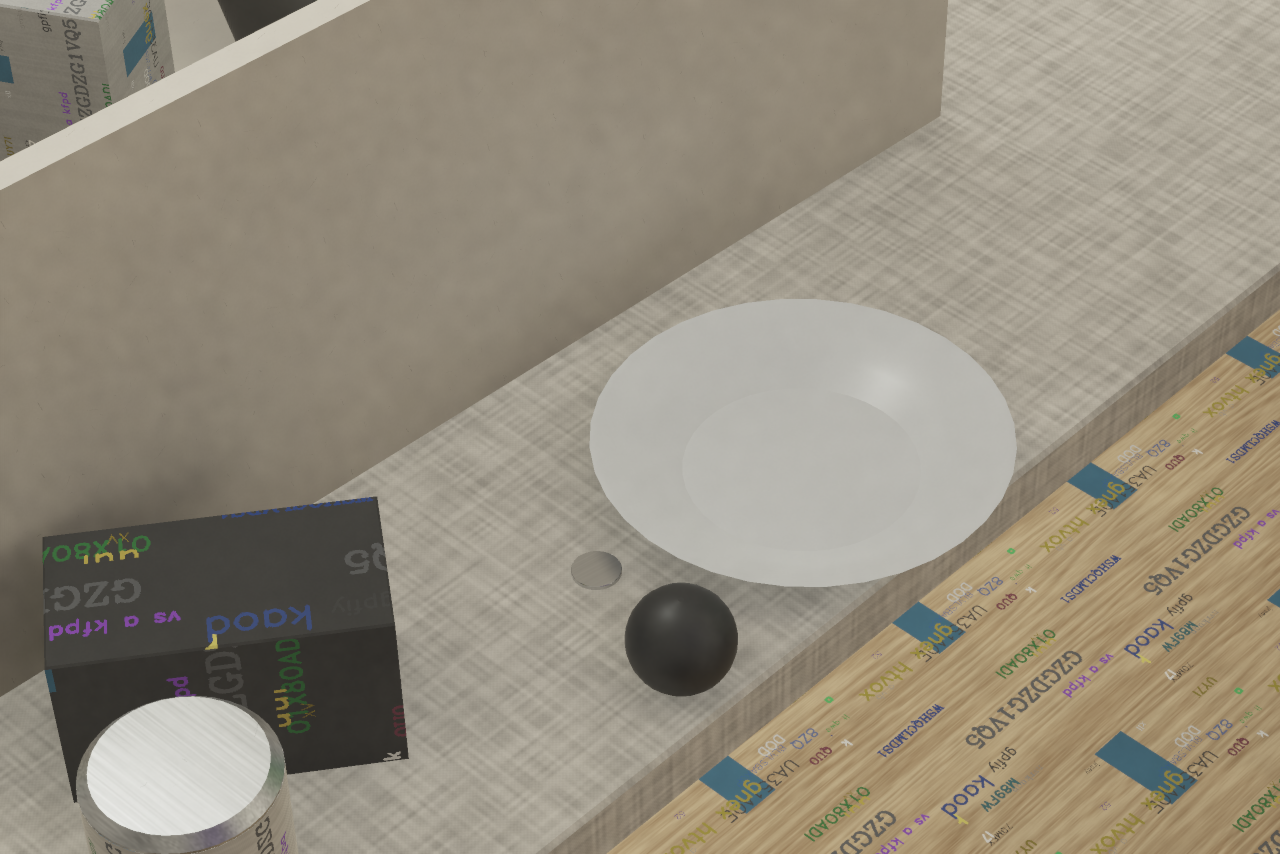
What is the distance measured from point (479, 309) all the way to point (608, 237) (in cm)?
7.3

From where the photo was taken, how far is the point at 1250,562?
2.321 metres

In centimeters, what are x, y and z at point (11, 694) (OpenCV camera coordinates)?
(-24.0, 10.2, 111.2)

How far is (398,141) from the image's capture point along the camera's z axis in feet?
3.658

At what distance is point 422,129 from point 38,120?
15.2cm

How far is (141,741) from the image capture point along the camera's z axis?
0.931 meters

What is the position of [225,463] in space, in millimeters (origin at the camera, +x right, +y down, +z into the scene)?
(-162, 14, 1137)

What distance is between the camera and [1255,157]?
135.0cm

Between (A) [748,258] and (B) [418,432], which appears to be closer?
(B) [418,432]

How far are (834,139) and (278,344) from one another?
31.9 centimetres

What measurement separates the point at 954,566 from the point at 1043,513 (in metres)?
1.193

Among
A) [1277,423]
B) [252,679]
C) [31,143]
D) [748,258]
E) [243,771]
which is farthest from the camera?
[1277,423]

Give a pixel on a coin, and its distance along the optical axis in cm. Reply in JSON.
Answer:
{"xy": [596, 570], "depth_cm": 115.4}

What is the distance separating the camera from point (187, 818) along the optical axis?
90.7 cm

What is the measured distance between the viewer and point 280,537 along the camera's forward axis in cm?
106.9

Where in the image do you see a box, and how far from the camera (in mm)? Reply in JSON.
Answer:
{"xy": [231, 628], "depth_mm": 1035}

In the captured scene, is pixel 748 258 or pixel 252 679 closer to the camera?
pixel 252 679

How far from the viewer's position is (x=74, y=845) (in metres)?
1.057

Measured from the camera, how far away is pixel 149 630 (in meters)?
1.035
